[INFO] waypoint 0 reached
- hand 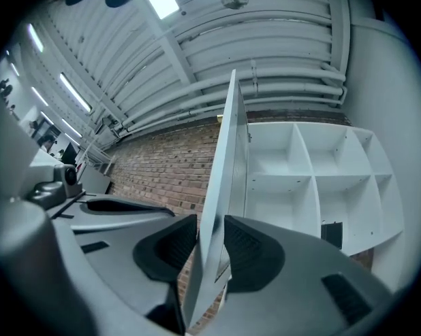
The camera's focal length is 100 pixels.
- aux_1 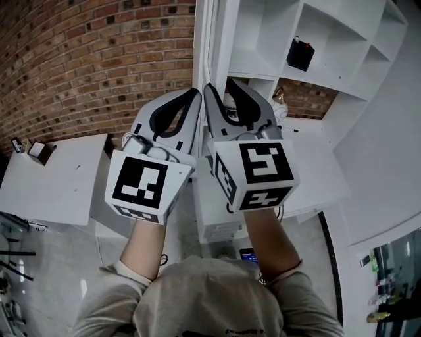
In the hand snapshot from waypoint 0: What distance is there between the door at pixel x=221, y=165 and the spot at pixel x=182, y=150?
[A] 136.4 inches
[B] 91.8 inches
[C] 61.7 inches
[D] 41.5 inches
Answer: [D] 41.5 inches
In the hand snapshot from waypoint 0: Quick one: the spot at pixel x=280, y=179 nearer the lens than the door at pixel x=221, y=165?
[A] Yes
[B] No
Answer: [B] No
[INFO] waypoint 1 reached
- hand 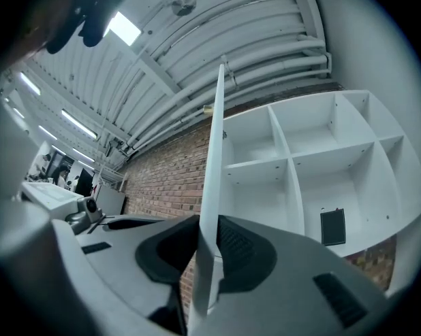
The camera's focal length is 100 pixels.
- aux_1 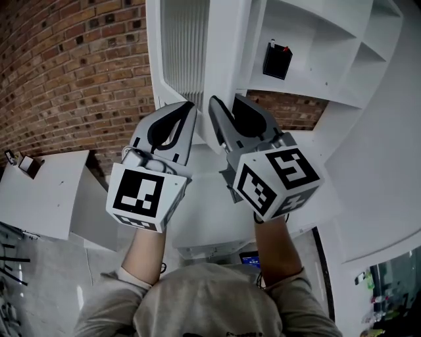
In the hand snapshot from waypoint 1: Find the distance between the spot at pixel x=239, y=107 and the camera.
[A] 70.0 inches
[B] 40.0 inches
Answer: [B] 40.0 inches
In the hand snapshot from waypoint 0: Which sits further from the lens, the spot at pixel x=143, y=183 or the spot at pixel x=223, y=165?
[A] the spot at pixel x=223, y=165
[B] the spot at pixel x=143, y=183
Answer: [B] the spot at pixel x=143, y=183
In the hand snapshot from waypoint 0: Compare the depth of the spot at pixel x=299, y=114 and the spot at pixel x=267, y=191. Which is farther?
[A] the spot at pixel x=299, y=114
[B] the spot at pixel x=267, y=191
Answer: [A] the spot at pixel x=299, y=114
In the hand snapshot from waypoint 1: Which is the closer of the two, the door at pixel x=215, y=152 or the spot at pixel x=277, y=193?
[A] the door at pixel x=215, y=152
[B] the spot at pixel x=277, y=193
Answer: [A] the door at pixel x=215, y=152
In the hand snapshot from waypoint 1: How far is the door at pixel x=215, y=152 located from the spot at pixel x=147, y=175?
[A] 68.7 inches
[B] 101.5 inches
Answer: [A] 68.7 inches
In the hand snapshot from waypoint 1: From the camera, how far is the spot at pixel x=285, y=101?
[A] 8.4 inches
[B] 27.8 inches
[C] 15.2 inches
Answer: [C] 15.2 inches
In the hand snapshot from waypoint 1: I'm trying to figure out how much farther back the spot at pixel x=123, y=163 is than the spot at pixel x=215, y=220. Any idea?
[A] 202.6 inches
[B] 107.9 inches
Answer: [B] 107.9 inches
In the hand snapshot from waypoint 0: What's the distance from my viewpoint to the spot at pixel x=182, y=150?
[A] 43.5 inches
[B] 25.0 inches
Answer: [A] 43.5 inches
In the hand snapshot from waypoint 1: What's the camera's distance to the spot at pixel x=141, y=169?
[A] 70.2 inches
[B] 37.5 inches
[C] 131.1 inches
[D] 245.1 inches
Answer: [A] 70.2 inches
